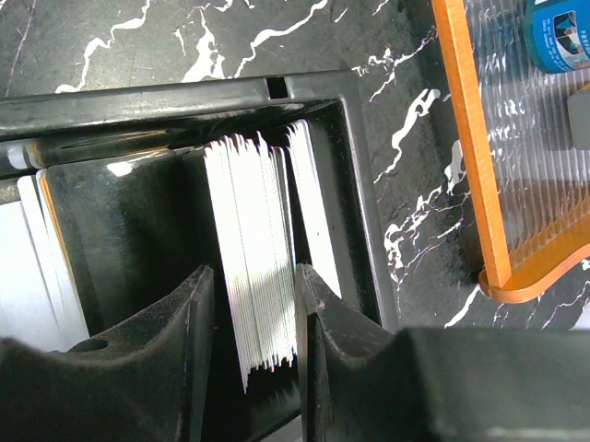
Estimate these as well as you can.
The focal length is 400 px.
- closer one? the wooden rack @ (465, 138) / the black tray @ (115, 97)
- the black tray
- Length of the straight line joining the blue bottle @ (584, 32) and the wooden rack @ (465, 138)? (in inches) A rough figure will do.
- approximately 4 inches
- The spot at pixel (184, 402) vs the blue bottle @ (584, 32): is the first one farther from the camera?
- nope
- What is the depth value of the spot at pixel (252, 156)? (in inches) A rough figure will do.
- approximately 6 inches
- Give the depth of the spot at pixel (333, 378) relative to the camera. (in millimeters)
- approximately 64 millimeters
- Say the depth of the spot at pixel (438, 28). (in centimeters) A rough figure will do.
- approximately 24 centimeters
